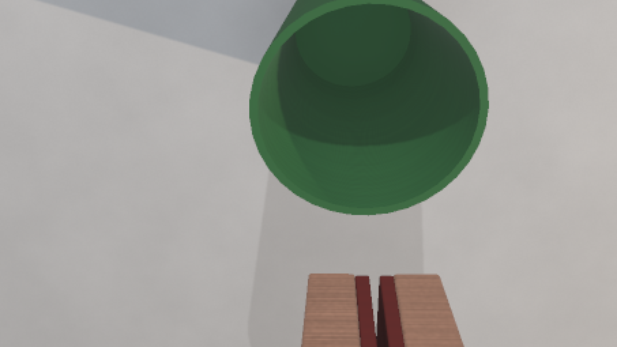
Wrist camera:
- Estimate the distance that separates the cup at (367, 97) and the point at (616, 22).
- ~11.8 cm.
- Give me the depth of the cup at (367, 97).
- ~35.5 cm.
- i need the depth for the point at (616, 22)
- ~35.5 cm.
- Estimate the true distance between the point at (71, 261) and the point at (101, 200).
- ~4.2 cm.
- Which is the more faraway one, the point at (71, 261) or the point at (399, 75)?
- The point at (71, 261).
